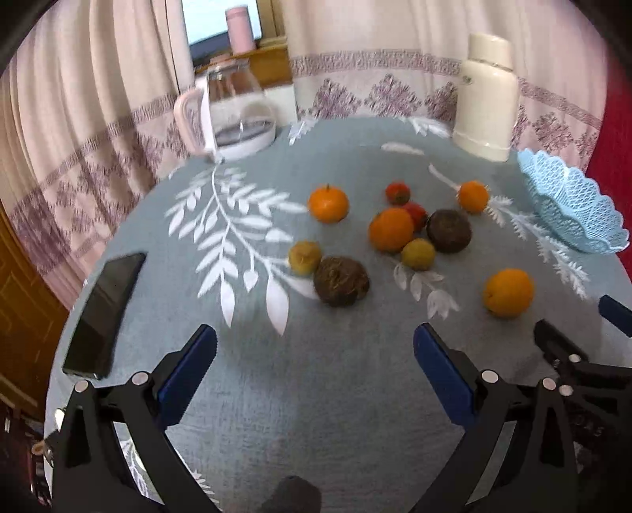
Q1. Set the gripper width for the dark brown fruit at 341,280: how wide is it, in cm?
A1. ~4.0 cm

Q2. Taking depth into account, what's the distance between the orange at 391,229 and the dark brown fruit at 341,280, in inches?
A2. ~2.5 in

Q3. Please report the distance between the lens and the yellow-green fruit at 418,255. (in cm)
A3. ~18.1 cm

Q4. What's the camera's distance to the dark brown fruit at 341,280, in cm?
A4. ~16.9 cm

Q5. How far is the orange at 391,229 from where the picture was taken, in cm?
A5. ~19.1 cm

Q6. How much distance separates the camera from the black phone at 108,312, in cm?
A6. ~17.8 cm

